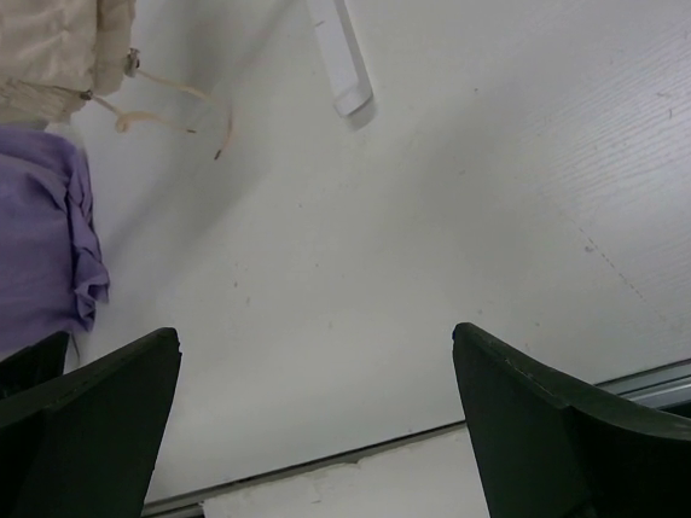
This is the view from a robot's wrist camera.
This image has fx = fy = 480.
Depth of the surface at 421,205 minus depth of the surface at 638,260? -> Around 3.7 inches
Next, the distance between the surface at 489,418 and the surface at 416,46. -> Around 14.4 inches
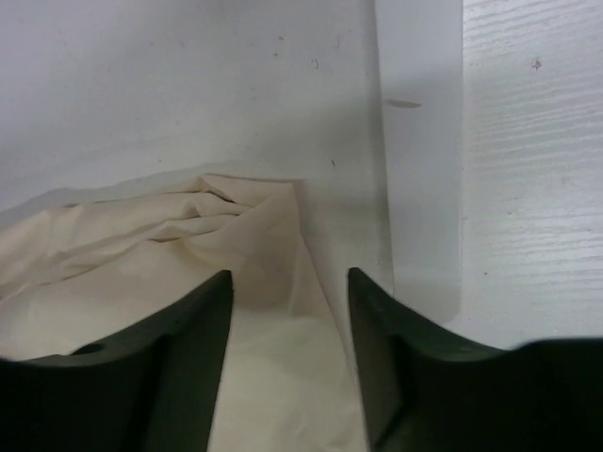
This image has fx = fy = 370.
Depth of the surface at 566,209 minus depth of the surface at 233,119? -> Around -1.3 inches
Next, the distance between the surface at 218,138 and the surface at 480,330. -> Around 6.4 inches
